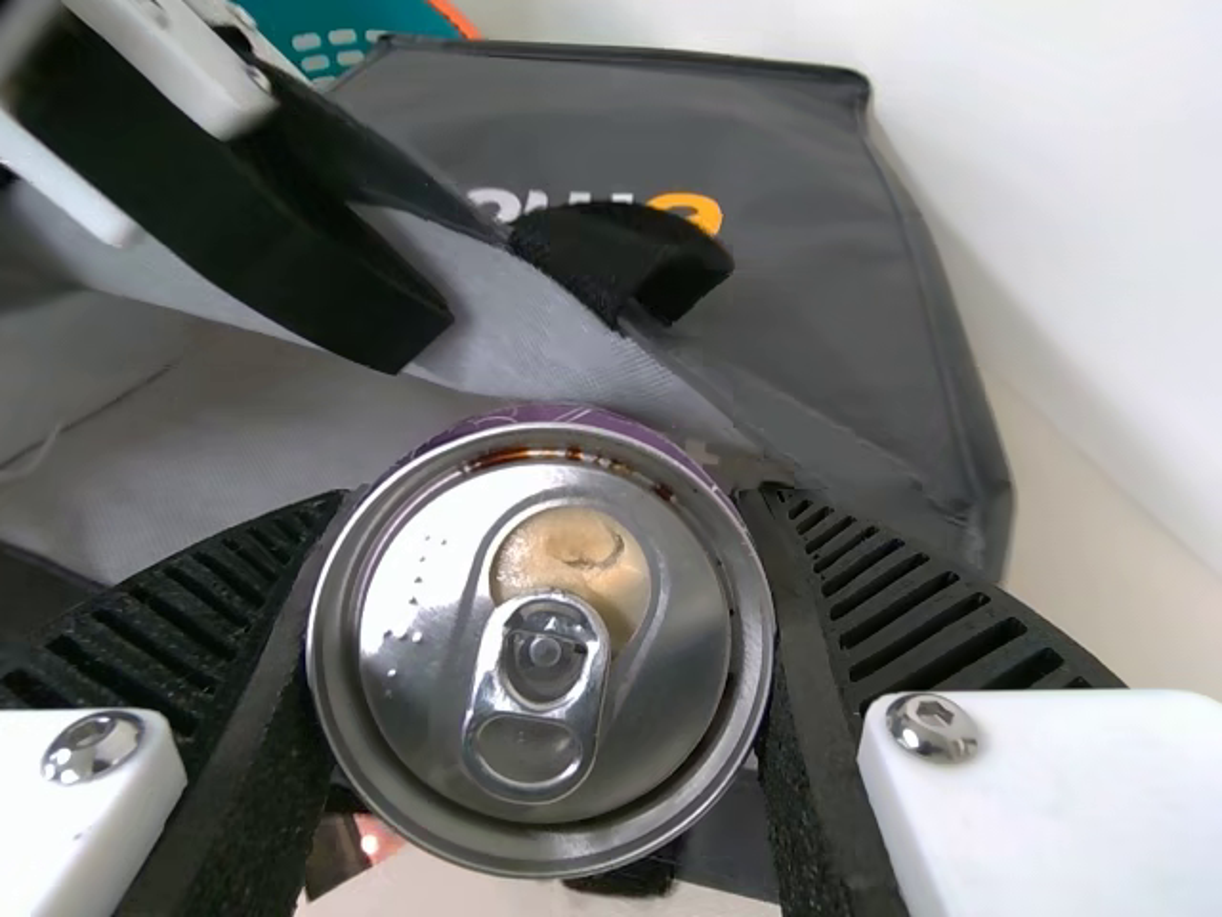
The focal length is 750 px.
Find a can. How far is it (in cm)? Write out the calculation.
Location: (541, 640)
Edges: (341, 762), (743, 527)
Size in the image = sqrt((743 - 341)^2 + (762 - 527)^2) = 466 px
Real size ≈ 5.5 cm
Depth = focal length * real size / size in the image = 750 * 5.5 / 466 = 8.9 cm
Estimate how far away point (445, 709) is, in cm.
8.8
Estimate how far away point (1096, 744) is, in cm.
6.1
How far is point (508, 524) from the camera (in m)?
0.09
